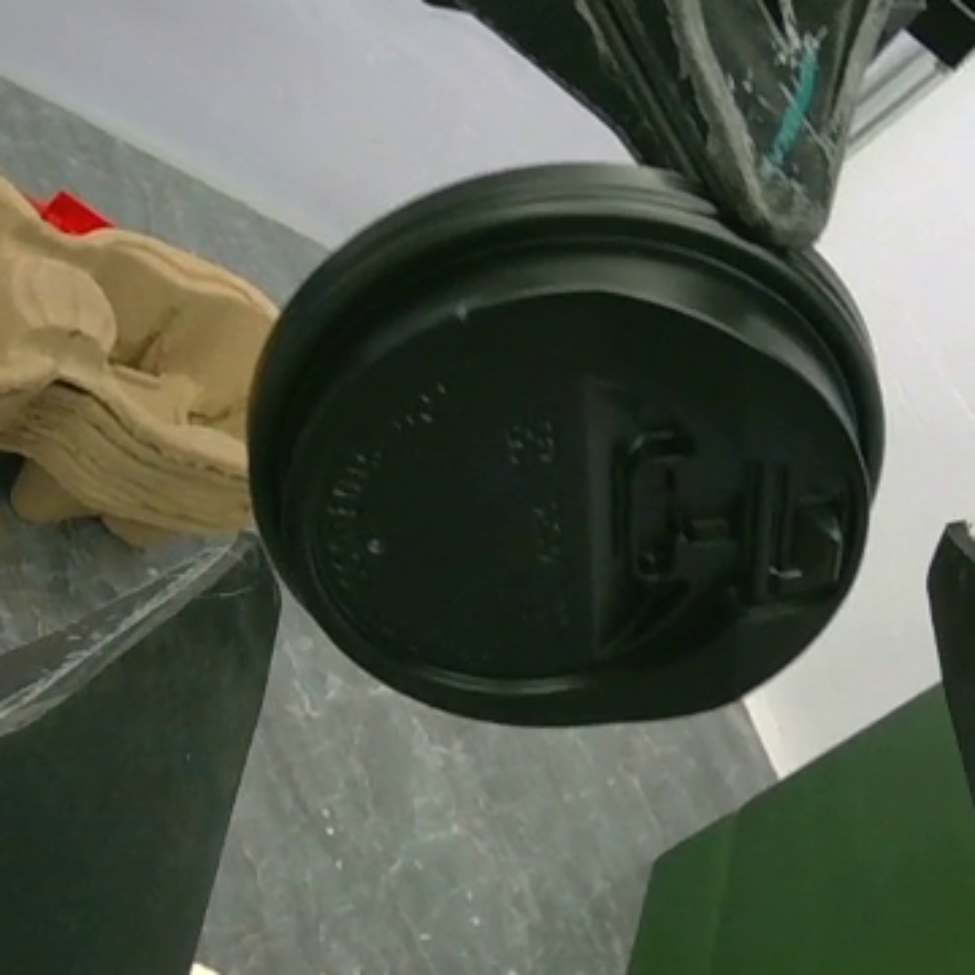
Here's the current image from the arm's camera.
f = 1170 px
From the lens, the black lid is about 14.2 cm away.
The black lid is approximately 8.2 cm in width.
